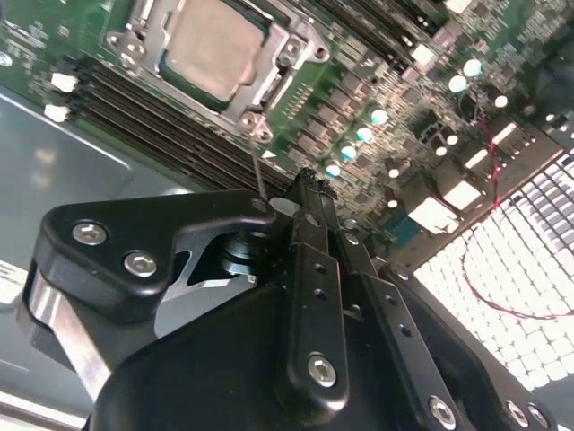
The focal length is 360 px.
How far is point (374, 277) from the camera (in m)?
0.10
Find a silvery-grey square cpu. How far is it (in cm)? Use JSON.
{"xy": [214, 47], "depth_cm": 17.8}
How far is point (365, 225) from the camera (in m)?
0.24
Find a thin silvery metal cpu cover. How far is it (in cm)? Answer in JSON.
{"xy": [265, 87], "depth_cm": 18.9}
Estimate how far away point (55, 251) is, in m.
0.07
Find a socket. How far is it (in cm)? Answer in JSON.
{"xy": [260, 120], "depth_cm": 20.2}
